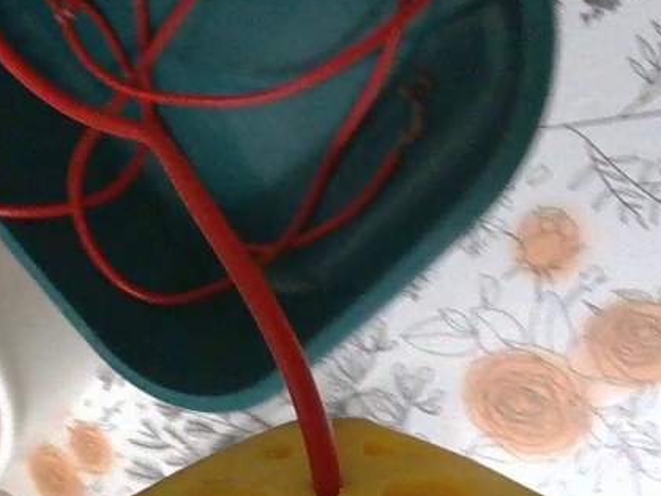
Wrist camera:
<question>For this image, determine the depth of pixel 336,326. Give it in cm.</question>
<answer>15</answer>
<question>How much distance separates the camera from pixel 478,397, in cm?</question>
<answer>21</answer>
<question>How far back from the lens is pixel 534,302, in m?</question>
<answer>0.19</answer>
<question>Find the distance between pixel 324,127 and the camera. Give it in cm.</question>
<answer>20</answer>
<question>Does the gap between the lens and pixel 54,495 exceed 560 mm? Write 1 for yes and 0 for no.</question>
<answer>0</answer>
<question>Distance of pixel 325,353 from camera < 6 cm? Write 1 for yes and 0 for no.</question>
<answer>0</answer>
